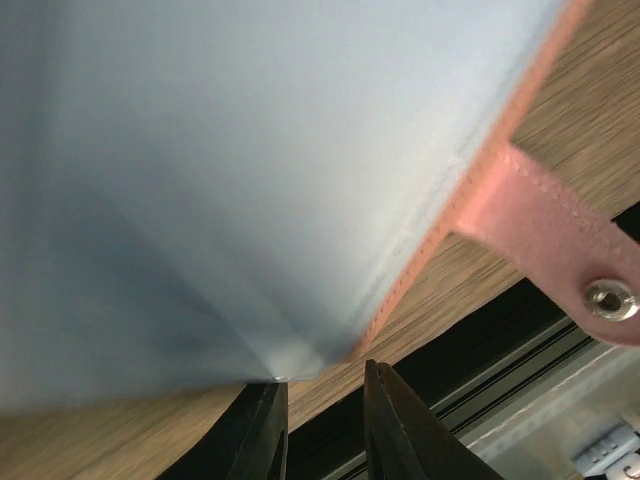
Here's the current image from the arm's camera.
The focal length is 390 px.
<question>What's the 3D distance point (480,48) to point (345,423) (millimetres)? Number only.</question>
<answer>123</answer>
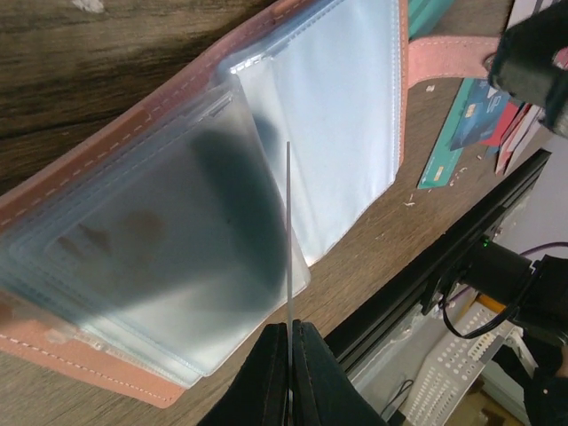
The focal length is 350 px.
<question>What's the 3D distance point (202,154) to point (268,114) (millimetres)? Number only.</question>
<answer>23</answer>
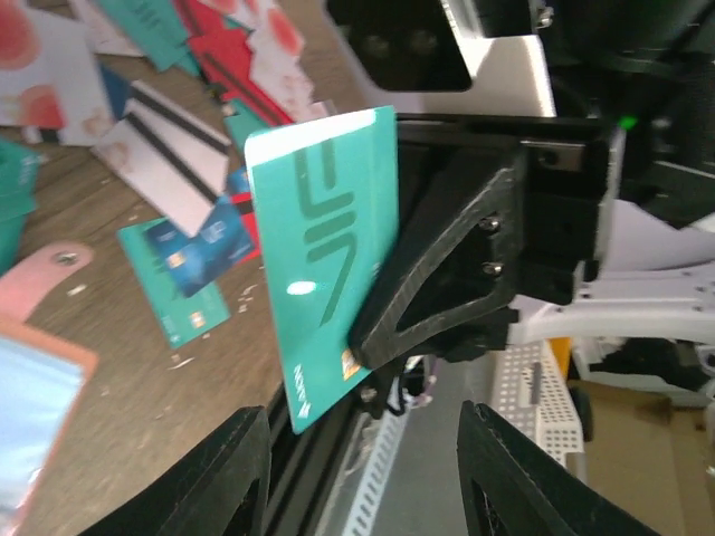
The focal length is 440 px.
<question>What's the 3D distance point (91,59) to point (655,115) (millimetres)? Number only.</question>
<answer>337</answer>
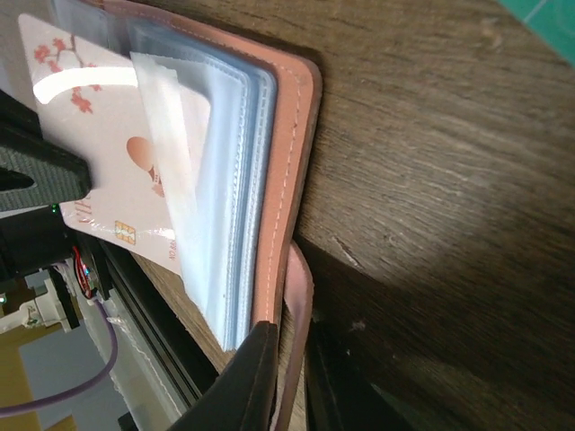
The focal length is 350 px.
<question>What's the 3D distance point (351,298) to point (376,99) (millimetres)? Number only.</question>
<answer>45</answer>
